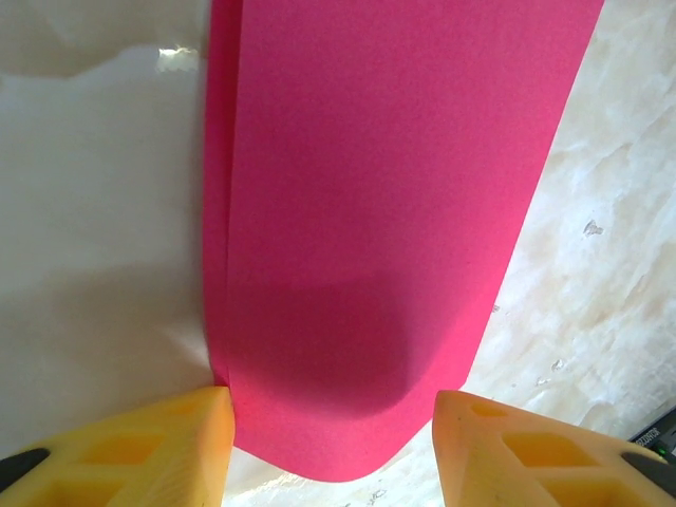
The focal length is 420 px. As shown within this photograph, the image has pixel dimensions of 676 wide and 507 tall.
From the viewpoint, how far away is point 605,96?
120 mm

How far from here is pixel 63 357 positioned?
73 millimetres

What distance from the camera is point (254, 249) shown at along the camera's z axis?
8.1cm

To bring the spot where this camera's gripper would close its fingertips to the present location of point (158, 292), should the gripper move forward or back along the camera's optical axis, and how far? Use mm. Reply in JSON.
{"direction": "back", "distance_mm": 17}

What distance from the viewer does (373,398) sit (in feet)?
0.375

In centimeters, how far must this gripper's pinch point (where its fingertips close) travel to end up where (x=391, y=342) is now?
2.5

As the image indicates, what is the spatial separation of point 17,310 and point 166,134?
37 millimetres

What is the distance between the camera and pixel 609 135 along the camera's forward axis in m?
0.130

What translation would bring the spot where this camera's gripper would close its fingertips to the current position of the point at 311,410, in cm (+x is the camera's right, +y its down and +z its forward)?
(-0.6, 0.4, 1.1)

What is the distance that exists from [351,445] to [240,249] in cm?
7.1

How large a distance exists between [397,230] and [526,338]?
9.5 centimetres

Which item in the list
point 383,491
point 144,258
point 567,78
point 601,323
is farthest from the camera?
point 601,323

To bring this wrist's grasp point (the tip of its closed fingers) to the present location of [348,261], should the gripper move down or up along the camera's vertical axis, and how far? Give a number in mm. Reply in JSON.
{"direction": "up", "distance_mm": 33}

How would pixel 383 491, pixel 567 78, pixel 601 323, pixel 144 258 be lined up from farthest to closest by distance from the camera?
pixel 601 323 > pixel 383 491 > pixel 567 78 > pixel 144 258

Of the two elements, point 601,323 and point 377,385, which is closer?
point 377,385

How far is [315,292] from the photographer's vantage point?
0.300ft

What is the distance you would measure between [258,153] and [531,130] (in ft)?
0.250

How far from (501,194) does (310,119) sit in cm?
6.3

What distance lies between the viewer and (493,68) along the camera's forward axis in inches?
3.64

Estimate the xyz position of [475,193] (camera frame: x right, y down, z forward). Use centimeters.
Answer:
(3.7, -1.6, 10.6)

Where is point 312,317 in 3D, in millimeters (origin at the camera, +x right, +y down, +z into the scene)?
(-4, 14, 94)

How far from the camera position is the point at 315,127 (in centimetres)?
7.7

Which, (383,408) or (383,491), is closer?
(383,408)

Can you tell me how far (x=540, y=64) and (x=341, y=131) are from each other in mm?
58

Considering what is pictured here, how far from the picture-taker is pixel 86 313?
7.1 cm

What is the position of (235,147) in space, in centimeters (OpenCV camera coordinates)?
(-1.7, -1.9, 7.1)
